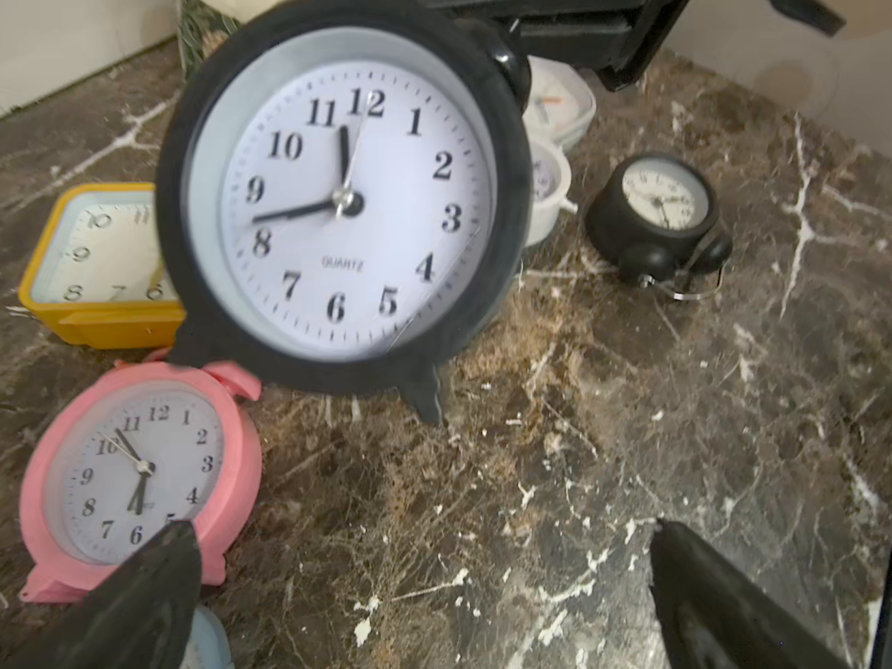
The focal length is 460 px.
When laying out callouts, which side of the yellow clock at column 98, row 290, right or left, is nearer the gripper?
right

When listing objects in order starting from the image's left edge, does the pink clock at column 148, row 454 come after or before the gripper?
before

